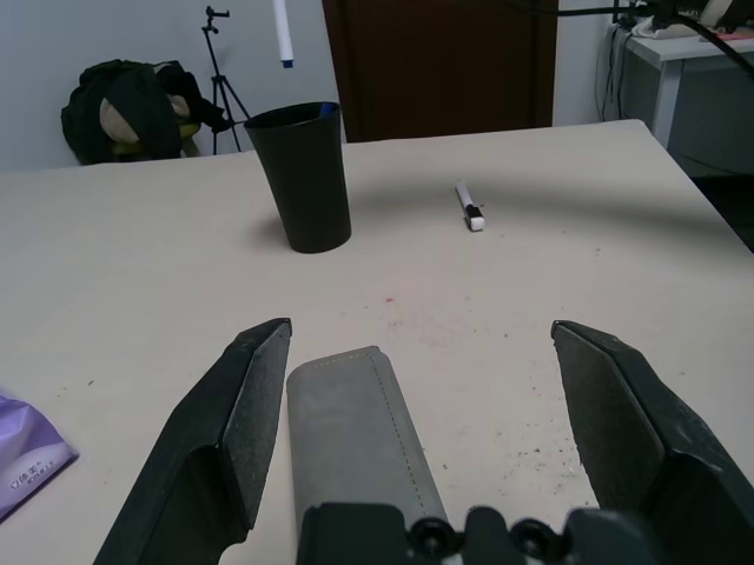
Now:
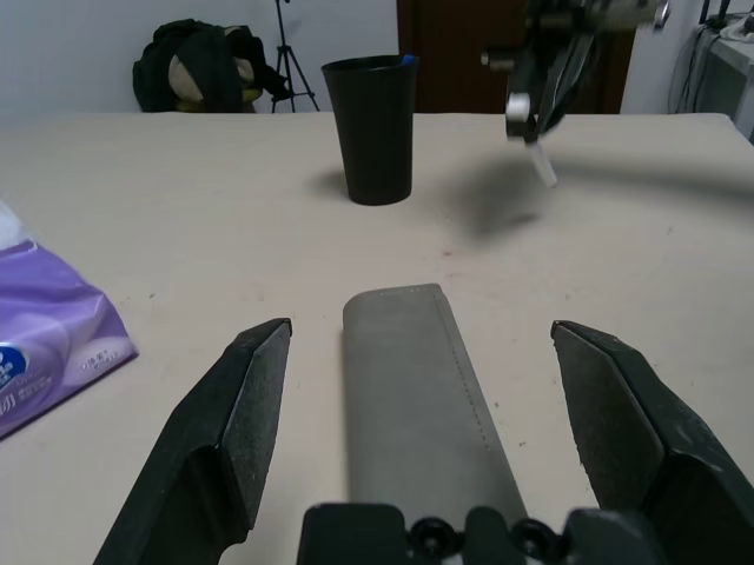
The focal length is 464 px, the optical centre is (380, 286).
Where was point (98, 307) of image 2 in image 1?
[24, 420]
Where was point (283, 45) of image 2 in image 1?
[217, 75]
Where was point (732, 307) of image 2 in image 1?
[660, 329]
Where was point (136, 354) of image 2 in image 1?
[75, 457]
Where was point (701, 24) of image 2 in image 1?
[614, 23]
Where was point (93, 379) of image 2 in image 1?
[29, 493]
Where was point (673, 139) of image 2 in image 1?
[596, 150]
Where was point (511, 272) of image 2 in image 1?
[453, 314]
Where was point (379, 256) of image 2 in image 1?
[323, 309]
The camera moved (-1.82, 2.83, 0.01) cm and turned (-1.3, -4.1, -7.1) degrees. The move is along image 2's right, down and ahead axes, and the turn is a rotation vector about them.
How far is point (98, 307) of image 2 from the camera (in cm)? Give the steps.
Same point in image 1: (24, 420)
Lens distortion: small
Corrected for the turn = (24, 420) rotated by (1.3, 4.1, 7.1) degrees = (63, 362)
Shift in y = 362 - 307 = 55 px
Pixels from centre = 362 - 286 = 76 px
Depth = (focal length × move down - pixels from centre × move ahead) / shift = (464 × 2.83 - 76 × 0.01) / 55 = (1313.12 - 0.76) / 55 = 1312.36 / 55 = 23.9 cm
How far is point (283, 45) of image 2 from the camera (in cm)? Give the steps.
Same point in image 1: (217, 75)
Lens distortion: small
Corrected for the turn = (217, 75) rotated by (1.3, 4.1, 7.1) degrees = (279, 50)
Shift in y = 50 - 45 = 5 px, too small to triangulate
Depth by eye ≈ 221.6 cm
